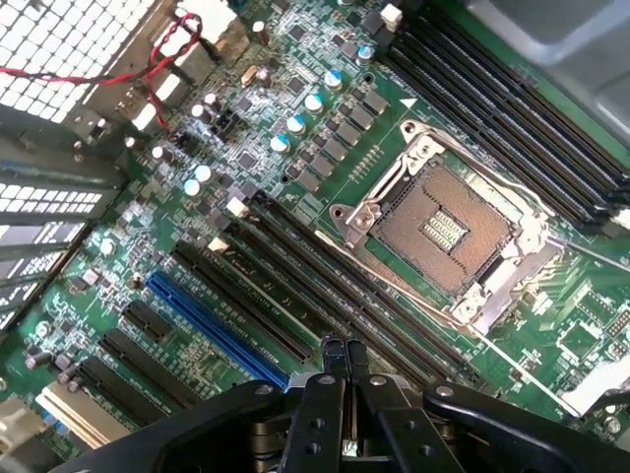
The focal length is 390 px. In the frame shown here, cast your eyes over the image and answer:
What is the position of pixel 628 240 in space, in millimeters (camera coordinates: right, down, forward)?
(160, 0, 195)

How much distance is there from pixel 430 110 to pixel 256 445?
171mm

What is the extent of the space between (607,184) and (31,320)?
0.311m

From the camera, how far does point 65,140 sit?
0.174m

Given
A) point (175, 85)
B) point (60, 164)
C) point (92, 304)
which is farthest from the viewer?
point (92, 304)

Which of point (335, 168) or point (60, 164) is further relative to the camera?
point (335, 168)

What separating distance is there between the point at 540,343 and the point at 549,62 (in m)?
0.141

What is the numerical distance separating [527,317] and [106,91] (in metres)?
0.232

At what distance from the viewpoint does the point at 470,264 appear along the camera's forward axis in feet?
0.649

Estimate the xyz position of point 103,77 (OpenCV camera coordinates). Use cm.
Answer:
(-9.0, -7.0, 16.5)

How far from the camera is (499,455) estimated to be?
90 mm

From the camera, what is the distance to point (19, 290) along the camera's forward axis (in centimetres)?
19.1

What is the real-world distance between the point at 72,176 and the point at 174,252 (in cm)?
5.6

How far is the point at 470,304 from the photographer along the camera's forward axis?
196 millimetres

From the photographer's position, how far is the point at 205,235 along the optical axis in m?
0.205

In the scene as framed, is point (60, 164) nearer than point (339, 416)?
No

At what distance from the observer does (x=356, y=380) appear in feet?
0.400

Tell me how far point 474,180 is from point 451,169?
0.046ft

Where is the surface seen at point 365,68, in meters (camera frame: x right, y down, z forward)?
(0.026, -0.088, 0.197)

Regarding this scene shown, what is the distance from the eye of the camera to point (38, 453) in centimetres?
21.1

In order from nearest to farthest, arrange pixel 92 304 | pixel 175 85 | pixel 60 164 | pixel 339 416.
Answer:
pixel 339 416, pixel 60 164, pixel 175 85, pixel 92 304

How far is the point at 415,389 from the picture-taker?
20.2 centimetres
